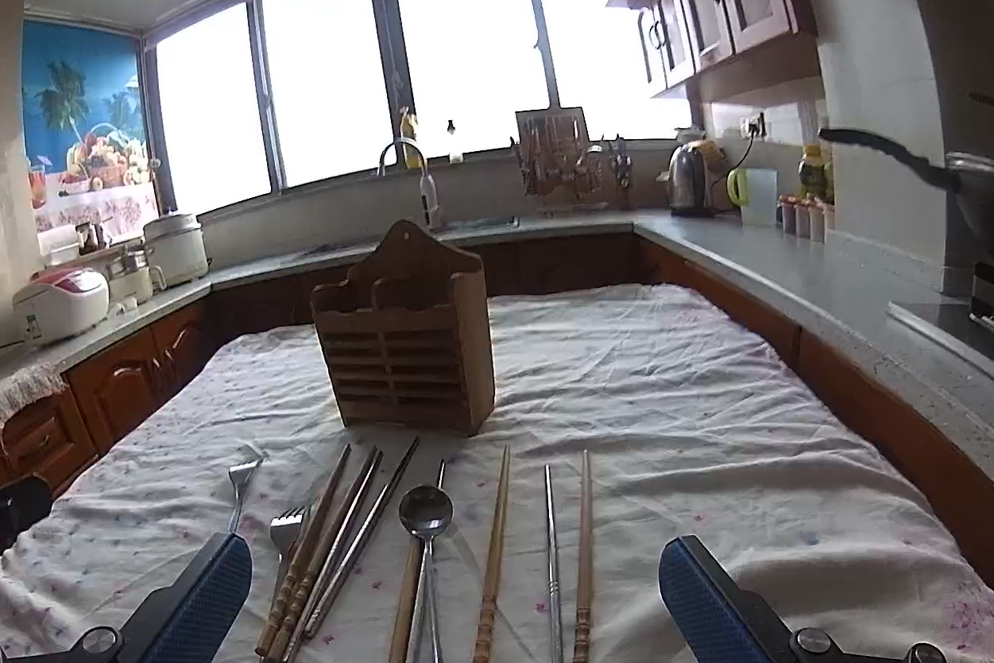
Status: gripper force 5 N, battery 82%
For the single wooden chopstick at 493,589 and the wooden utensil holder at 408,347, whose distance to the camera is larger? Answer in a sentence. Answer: Comparing how far the single wooden chopstick at 493,589 and the wooden utensil holder at 408,347 are from the camera, the farther is the wooden utensil holder.
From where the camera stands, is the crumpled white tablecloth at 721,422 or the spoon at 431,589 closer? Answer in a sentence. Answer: Looking at the crumpled white tablecloth at 721,422 and the spoon at 431,589, what sits nearer the lens is the spoon.
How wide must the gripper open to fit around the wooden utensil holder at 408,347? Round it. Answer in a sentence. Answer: The true width of the wooden utensil holder at 408,347 is 0.15 meters.
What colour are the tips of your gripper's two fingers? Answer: They are blue.
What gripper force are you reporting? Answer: The reported gripper force is 5 N.
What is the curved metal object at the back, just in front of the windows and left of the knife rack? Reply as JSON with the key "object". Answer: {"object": "faucet"}
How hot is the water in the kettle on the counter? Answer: I can't tell the water's temperature from a photo, or even whether there is any in the kettle.
